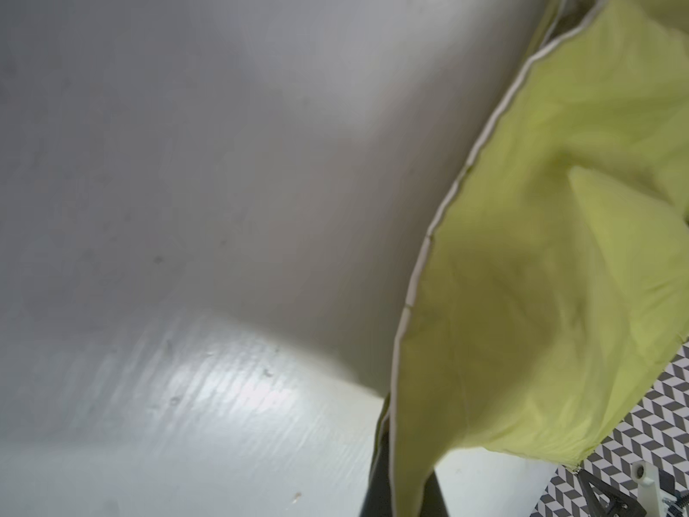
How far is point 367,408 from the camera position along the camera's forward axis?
15.0 centimetres

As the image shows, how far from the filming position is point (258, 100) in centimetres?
8.5

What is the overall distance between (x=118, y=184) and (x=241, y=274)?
1.34 inches

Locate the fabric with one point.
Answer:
[556, 268]

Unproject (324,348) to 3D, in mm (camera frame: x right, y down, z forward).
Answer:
(-7, 37, 124)

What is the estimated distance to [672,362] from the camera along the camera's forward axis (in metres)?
0.531

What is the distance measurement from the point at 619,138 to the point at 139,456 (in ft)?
0.833

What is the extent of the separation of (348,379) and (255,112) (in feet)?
0.353

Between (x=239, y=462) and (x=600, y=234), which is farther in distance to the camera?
(x=600, y=234)

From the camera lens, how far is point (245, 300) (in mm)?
99

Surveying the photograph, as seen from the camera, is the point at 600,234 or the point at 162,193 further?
the point at 600,234

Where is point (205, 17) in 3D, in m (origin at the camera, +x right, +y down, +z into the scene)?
(-0.030, -0.050, 0.076)

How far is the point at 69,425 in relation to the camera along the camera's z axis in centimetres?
8.7

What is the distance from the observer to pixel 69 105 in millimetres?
69

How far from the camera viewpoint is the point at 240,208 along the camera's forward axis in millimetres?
91

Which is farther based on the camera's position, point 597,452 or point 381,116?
point 597,452

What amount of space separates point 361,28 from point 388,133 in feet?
0.096

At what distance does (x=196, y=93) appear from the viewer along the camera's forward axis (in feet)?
0.257
